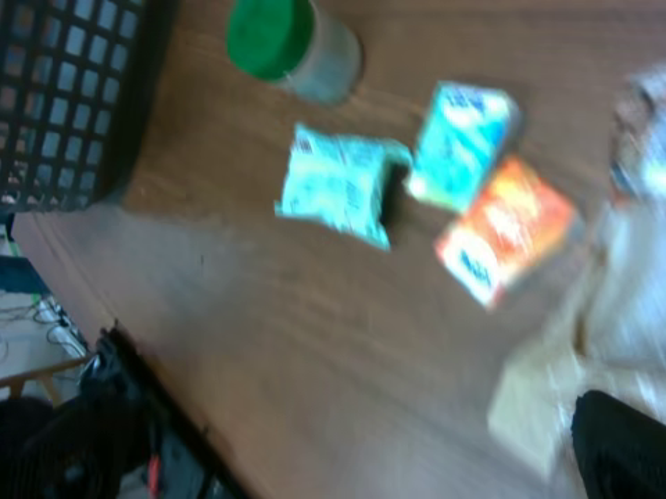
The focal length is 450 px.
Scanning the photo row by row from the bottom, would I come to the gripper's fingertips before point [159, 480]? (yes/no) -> no
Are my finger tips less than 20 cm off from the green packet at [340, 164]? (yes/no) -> no
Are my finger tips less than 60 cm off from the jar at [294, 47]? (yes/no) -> yes
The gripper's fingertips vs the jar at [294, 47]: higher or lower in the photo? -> lower
